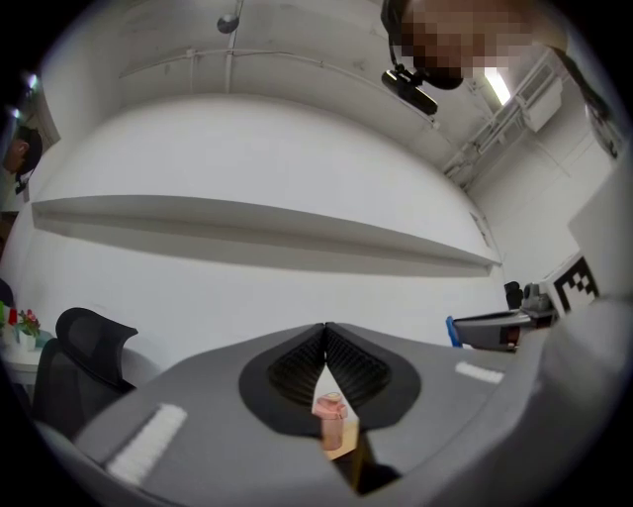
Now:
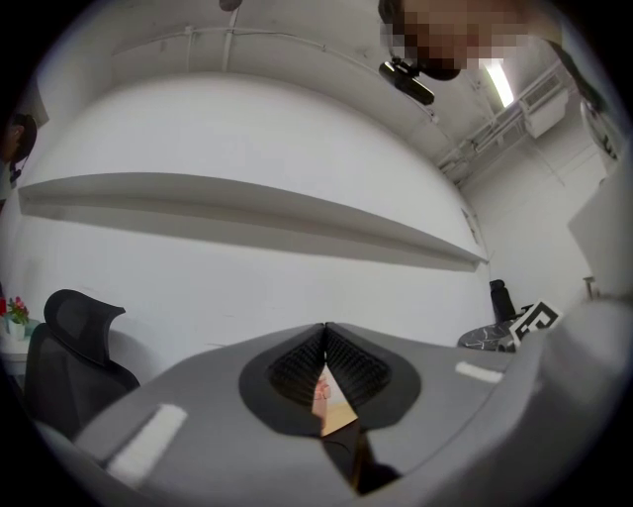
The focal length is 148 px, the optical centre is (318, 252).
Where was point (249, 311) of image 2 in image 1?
[258, 331]
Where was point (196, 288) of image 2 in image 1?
[204, 309]
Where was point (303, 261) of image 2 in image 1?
[310, 279]
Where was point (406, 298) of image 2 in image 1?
[418, 310]
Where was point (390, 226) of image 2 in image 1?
[397, 238]
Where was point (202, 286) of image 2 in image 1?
[210, 307]
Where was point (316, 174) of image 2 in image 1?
[321, 191]
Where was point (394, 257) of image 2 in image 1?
[403, 269]
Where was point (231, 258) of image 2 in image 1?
[239, 278]
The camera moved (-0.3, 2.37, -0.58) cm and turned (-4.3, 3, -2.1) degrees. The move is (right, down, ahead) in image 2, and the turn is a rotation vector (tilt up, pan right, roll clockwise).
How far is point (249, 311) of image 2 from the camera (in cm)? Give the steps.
Match in image 1: (258, 331)
Lens distortion: too large to triangulate
Estimated depth ≈ 45.3 cm
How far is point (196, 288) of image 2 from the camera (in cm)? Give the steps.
Match in image 1: (204, 309)
Lens distortion: too large to triangulate
Estimated depth ≈ 40.5 cm
